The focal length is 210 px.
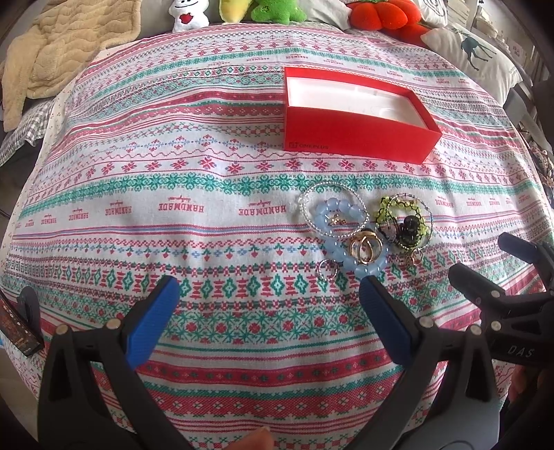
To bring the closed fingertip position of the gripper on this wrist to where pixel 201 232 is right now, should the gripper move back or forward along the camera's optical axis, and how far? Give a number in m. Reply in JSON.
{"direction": "forward", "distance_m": 0.037}

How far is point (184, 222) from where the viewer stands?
16.6cm

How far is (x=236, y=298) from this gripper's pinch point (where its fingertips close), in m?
0.033

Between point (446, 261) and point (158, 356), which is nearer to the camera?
point (158, 356)

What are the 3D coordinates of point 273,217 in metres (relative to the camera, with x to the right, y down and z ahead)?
(0.005, -0.001, 0.182)

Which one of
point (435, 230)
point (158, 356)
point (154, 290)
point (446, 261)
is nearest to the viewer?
point (154, 290)

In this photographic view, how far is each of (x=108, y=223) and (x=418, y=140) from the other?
333 millimetres

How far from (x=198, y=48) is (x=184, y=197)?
1.178 feet

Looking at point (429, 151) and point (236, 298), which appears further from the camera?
point (429, 151)

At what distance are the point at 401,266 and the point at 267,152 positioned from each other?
17.3 centimetres

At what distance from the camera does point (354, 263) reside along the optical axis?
0.159 m

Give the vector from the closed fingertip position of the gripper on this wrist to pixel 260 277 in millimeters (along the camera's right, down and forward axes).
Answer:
(-6, 8, 22)

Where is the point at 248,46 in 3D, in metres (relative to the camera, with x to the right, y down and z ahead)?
(-0.039, -0.335, 0.314)

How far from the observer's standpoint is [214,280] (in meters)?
0.151

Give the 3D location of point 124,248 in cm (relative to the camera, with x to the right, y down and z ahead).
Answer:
(-12.8, 2.6, 15.9)

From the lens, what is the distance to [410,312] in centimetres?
6.8

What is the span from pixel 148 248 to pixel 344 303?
0.165m

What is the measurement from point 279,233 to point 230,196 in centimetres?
5.5

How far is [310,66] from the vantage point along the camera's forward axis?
295mm

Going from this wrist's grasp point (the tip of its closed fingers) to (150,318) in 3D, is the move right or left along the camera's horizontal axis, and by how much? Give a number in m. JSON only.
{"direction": "left", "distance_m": 0.049}

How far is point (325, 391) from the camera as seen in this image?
4.12 inches

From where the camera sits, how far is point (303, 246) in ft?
0.551

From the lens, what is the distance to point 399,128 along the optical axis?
169 millimetres

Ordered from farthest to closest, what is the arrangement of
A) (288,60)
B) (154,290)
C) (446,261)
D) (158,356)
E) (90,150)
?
(288,60), (90,150), (446,261), (158,356), (154,290)

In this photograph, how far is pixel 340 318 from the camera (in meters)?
0.138

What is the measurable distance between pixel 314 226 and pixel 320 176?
0.056 meters

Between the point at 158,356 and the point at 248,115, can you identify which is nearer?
the point at 158,356
